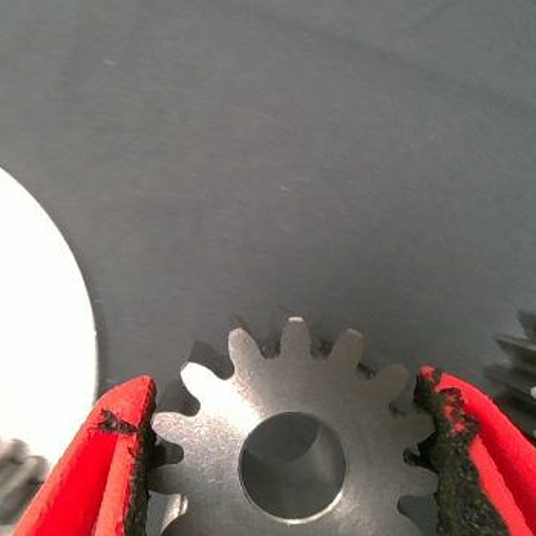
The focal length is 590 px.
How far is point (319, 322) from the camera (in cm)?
16.5
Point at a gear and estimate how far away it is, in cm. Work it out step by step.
Pixel: (290, 464)
Opposite edges: (180, 461), (420, 467)
Size in pixels = √((420 − 180)² + (467 − 461)²) = 240 px
True size ≈ 3.3 cm
Distance = focal length × true size / size in pixels = 590 × 3.3 / 240 = 8.1 cm
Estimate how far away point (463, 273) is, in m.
0.164
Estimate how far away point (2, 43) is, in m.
0.172
